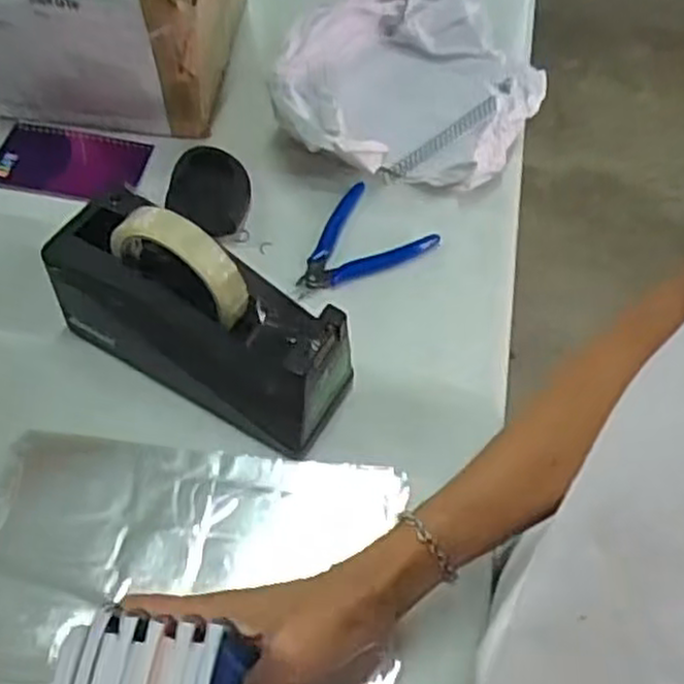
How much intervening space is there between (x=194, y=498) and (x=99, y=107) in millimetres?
368

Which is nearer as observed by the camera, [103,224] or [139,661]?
[139,661]

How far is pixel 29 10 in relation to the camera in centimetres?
55.8

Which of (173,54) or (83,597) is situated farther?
(173,54)

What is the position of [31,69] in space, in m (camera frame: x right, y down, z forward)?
(-0.262, -0.229, 0.622)

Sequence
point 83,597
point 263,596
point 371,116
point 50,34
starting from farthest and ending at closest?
point 371,116 > point 50,34 > point 83,597 > point 263,596

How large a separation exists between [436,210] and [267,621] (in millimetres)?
378

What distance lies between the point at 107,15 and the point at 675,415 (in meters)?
0.491

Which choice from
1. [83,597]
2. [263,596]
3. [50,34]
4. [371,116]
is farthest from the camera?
[371,116]

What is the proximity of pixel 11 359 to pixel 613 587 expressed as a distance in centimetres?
44.7

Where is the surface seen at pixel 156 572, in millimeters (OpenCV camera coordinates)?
(-114, 140, 470)

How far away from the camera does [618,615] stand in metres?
0.251

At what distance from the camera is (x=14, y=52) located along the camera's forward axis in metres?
0.606

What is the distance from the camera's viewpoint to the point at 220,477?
50.1 cm

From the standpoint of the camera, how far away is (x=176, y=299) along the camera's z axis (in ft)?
1.569

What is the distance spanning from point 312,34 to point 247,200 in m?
0.168

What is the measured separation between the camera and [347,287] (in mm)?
593

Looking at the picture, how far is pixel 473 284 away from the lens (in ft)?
2.020

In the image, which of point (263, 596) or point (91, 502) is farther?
point (91, 502)

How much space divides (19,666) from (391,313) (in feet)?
1.111

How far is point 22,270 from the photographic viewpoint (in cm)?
59.2

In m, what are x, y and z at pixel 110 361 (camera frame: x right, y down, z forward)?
(-0.166, 0.014, 0.546)

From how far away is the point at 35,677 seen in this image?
43.8cm
